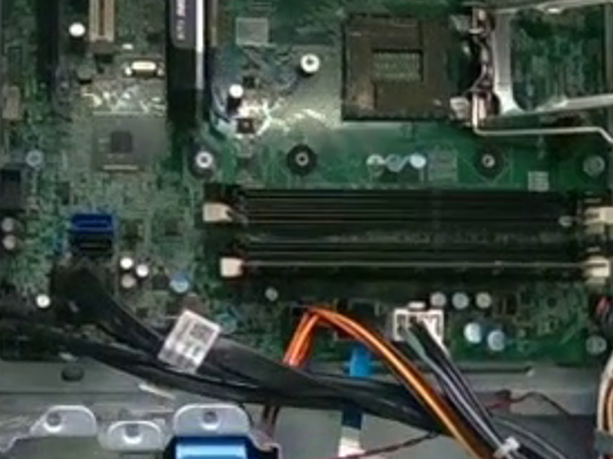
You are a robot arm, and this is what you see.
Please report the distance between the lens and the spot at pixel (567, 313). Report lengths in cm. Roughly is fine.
37 cm.

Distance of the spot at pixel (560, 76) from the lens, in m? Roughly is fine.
0.38 m.

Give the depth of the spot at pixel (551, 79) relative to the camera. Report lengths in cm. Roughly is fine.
38 cm.

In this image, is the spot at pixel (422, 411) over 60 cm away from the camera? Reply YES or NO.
NO.

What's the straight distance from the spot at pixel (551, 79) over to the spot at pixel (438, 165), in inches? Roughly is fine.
2 in.

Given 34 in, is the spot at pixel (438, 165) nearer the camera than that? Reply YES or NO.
YES.

